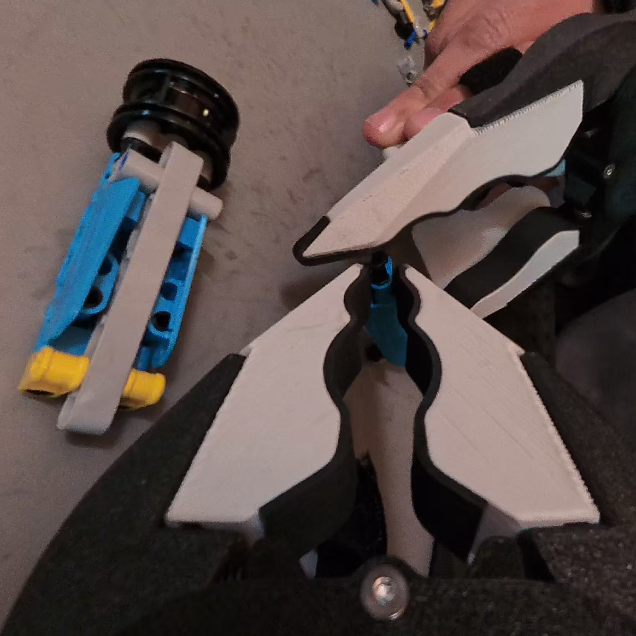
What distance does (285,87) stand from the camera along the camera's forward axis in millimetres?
200

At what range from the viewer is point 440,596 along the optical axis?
50 millimetres

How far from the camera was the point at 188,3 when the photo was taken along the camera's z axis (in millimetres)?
173

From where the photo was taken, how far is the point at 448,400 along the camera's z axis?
0.08 meters

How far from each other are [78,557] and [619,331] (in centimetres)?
34.9

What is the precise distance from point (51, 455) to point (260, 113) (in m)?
0.14

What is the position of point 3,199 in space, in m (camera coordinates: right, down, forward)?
(-0.070, -0.028, 0.115)

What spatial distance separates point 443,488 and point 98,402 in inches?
2.90

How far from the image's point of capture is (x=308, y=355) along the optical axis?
9.6cm

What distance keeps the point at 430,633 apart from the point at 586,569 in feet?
0.08

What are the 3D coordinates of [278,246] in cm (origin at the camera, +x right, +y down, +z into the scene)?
(-1.2, -2.8, 17.0)

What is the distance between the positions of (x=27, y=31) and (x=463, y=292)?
0.16m

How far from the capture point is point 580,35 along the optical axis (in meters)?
0.11

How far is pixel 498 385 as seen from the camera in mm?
82

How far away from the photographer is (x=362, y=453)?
0.556 feet

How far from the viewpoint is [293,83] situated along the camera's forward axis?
0.670 feet

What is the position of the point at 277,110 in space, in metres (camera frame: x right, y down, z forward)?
(-0.014, -0.090, 0.192)

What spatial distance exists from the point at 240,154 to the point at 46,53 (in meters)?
0.06
